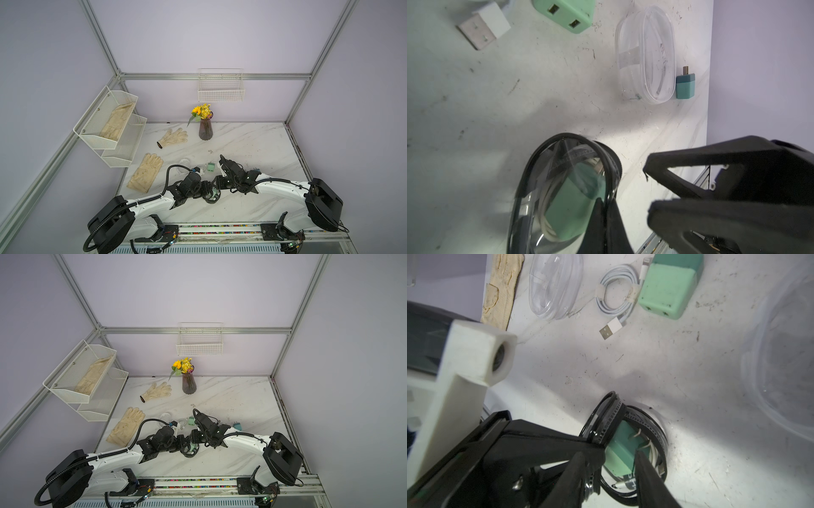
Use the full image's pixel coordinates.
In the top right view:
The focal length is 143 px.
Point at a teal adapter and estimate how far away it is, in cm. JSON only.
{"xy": [685, 85], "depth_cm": 29.3}
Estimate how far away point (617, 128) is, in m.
0.181
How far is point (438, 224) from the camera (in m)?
0.080
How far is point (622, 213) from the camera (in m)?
0.199
